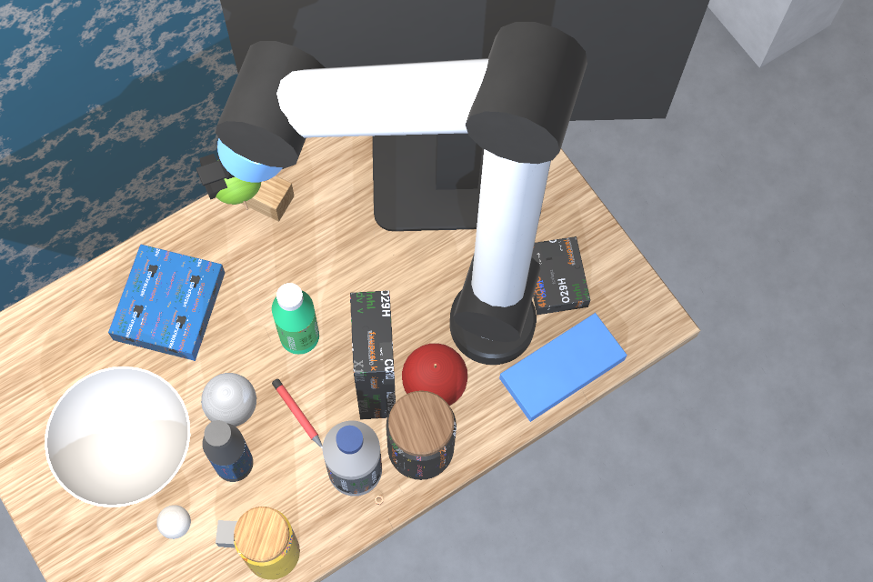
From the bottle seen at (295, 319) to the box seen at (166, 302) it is 0.6 feet.
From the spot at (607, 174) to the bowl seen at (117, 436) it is 4.7 feet.
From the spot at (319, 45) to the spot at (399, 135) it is 1.1 feet.
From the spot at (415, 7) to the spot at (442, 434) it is 1.6 feet.
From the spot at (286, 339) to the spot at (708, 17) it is 5.4 feet.
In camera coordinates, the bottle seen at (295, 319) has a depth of 5.1 feet.
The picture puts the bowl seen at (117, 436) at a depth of 5.3 feet.
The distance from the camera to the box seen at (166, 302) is 5.4 feet.
